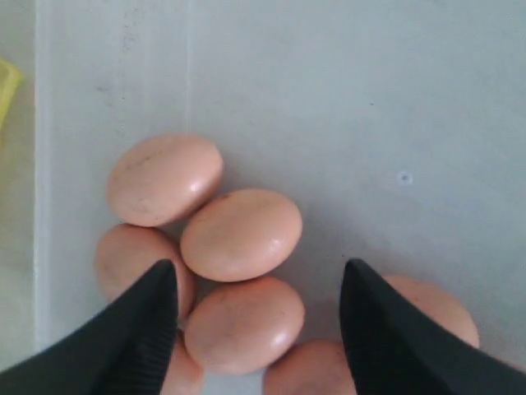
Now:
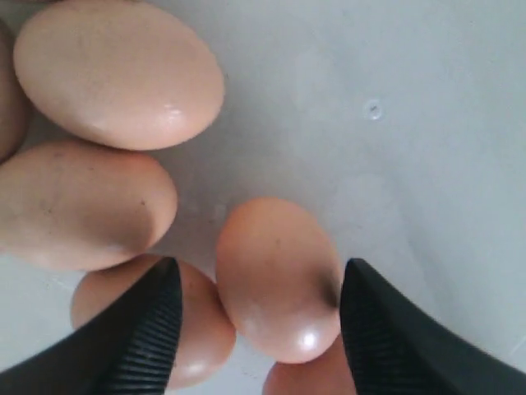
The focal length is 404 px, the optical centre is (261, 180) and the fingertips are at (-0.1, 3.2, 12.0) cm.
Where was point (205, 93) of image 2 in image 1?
[289, 220]
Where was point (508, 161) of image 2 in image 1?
out of view
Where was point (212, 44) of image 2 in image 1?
[280, 190]
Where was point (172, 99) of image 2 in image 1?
[272, 235]
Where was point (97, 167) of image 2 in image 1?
[247, 296]
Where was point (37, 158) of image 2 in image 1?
[211, 304]
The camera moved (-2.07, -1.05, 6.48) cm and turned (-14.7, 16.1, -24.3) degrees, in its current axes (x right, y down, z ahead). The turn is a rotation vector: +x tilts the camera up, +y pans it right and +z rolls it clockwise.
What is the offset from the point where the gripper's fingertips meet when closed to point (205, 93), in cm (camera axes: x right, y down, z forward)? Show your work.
Match in image 1: (289, 220)
Lens distortion: small
Without the rotation = (289, 220) rotated by (14.7, -16.1, 24.3) degrees = (179, 102)
Parallax in x = 179 - 205 = -26 px
Pixels from centre = 179 - 261 = -82 px
Depth = (focal length * move right - pixels from centre * move ahead) / parallax = (404 * (-2.07) - (-82) * 6.48) / (-26) = (-836.28 - (-531.36)) / (-26) = -304.92 / (-26) = 11.7 cm
Right of the camera = (x - centre x) * depth / focal length = (205 - 261) * 11.7 / 404 = -1.6 cm
Down from the camera = (y - centre y) * depth / focal length = (93 - 180) * 11.7 / 404 = -2.5 cm
Offset = (right, down, depth) - fingertips = (-1.6, -2.5, 11.7) - (-0.1, 3.2, 12.0) = (-1.5, -5.7, -0.3) cm
Between the fingers? no
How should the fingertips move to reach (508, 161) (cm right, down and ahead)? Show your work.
Match in image 1: out of view, so can't triangulate
Estimated depth: about 15.4 cm
Right of the camera = (x - centre x) * depth / focal length = (508 - 261) * 15.4 / 404 = 9.4 cm
Down from the camera = (y - centre y) * depth / focal length = (161 - 180) * 15.4 / 404 = -0.7 cm
Offset = (right, down, depth) - fingertips = (9.4, -0.7, 15.4) - (-0.1, 3.2, 12.0) = (9.5, -3.9, 3.4) cm
Between the fingers? no
